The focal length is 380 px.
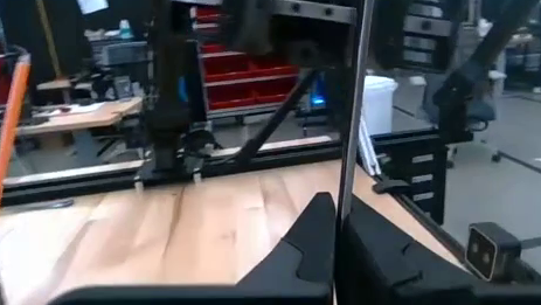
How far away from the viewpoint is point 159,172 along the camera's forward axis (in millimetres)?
753

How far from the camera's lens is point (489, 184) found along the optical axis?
258.8 centimetres

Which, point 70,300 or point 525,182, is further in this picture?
point 525,182

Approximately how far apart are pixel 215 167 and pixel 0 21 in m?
5.06

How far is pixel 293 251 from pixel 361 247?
0.58 inches

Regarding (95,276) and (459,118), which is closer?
(95,276)

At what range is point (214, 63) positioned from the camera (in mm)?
4781

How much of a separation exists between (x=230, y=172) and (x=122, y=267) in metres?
0.32

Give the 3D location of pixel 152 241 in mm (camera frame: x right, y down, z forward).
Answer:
(-161, 123, 540)

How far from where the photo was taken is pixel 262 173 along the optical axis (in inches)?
29.71

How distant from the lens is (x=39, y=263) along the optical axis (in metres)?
0.52

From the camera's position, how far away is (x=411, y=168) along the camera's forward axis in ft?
2.61

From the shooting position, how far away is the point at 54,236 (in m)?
0.59

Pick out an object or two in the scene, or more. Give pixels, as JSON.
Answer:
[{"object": "utensil", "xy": [353, 109]}]

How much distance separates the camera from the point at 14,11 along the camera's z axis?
4.60m

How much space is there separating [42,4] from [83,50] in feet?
2.15

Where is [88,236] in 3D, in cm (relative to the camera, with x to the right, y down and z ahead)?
(-26.6, 12.4, 58.0)

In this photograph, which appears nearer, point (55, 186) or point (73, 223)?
point (73, 223)
